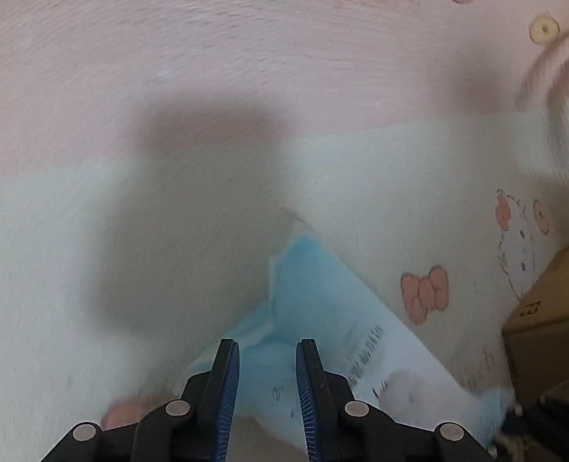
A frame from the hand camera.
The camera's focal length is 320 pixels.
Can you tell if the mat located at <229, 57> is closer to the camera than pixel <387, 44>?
yep
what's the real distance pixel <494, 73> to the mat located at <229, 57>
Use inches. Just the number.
14.6
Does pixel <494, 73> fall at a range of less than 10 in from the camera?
nope
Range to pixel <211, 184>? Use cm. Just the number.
17.5
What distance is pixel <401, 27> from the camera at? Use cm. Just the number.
23.6
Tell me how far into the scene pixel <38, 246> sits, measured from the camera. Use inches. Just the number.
5.0
